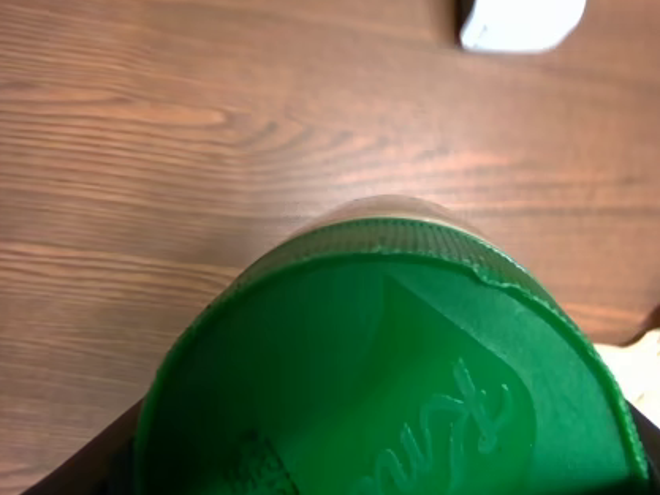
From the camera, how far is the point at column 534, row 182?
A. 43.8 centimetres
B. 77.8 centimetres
A
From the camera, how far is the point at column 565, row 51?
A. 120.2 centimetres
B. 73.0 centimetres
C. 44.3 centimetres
C
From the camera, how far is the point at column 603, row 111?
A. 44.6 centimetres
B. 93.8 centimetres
A
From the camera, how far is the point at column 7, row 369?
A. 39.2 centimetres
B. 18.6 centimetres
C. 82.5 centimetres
A
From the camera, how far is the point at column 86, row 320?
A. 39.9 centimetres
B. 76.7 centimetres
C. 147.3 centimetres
A
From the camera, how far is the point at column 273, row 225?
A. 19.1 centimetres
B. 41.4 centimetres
B
